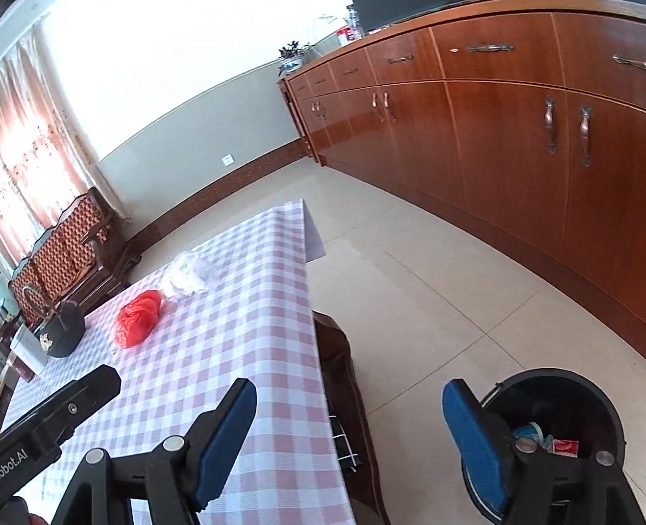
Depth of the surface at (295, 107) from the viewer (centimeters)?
208.1 cm.
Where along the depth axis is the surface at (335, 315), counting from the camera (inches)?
37.2 in.
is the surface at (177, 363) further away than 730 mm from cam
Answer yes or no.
No.
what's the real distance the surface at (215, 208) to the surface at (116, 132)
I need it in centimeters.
123.5 cm.
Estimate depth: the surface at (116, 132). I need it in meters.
2.022 m.
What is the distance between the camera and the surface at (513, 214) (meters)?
0.732 m.
